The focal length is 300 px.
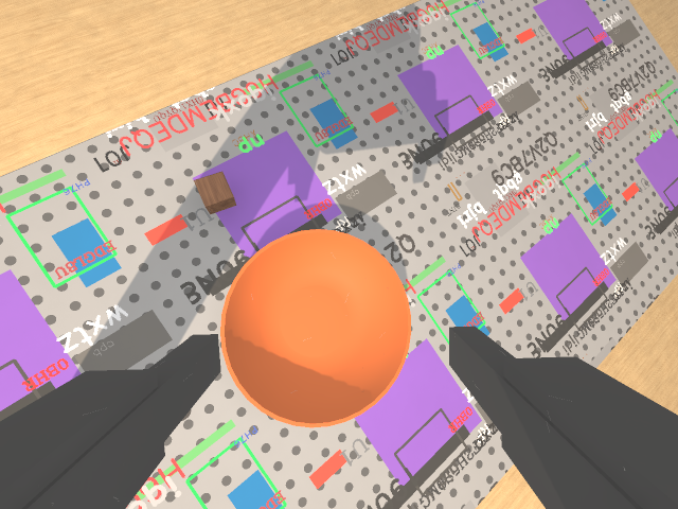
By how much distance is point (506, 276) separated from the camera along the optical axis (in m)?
0.346

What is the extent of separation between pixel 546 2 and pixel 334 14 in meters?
1.222

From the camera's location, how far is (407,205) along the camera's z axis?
0.330m

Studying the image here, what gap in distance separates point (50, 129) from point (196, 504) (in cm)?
133.1

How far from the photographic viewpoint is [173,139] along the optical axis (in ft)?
0.926

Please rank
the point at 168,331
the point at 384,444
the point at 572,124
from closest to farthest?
the point at 168,331, the point at 384,444, the point at 572,124

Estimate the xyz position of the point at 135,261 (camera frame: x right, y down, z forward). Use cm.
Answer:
(-17.8, 0.6, 25.9)

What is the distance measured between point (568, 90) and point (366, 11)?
1.362m

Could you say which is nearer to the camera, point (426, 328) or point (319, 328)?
point (319, 328)

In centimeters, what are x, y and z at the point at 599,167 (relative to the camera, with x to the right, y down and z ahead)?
(35.8, -12.0, 40.7)

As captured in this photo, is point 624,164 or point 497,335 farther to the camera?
point 624,164

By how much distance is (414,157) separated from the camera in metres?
0.341

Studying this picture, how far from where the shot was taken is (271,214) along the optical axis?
29.3 cm

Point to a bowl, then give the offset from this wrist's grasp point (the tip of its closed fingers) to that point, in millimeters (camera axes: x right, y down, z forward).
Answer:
(316,328), offset (-19, 28, 149)

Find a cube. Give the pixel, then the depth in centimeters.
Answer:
[215,192], 25.9 centimeters

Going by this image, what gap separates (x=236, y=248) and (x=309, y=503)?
23.7 cm

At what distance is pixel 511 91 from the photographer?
0.391 m

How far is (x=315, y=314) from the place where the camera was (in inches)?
11.18

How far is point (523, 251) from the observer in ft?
1.169
